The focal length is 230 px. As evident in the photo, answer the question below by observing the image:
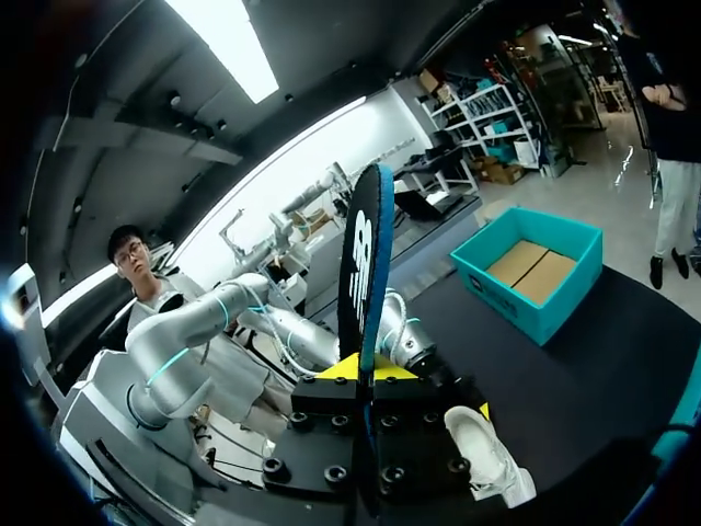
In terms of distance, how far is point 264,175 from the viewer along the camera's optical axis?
4.01 m

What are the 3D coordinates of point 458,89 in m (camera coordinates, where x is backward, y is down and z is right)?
(-2.617, -2.870, 1.440)

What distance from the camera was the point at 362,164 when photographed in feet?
13.86

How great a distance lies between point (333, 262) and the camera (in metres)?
1.85

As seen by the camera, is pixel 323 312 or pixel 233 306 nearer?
pixel 233 306

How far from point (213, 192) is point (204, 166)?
2.094 feet

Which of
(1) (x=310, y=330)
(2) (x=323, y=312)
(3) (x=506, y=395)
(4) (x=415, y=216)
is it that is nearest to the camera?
(3) (x=506, y=395)

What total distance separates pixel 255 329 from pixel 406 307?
1.750 ft

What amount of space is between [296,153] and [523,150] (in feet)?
13.16

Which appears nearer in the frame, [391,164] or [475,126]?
[475,126]

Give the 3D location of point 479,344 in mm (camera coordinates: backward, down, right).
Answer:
(-527, 195, 289)

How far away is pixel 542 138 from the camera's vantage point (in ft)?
6.57

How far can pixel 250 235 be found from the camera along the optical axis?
4285 mm

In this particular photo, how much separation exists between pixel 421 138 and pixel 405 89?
1.22 meters

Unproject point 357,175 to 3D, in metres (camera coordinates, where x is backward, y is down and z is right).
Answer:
(-3.692, -1.595, -0.174)

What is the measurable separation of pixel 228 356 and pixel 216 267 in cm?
451.7

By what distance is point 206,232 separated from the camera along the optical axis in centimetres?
407.9

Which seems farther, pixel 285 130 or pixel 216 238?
pixel 216 238

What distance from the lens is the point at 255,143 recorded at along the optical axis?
3.80 metres

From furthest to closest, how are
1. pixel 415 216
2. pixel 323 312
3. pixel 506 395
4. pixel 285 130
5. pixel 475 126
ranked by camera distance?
pixel 285 130 → pixel 475 126 → pixel 415 216 → pixel 323 312 → pixel 506 395

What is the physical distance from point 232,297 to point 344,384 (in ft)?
1.80

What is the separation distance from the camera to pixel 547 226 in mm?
534

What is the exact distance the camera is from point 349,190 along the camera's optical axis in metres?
1.53
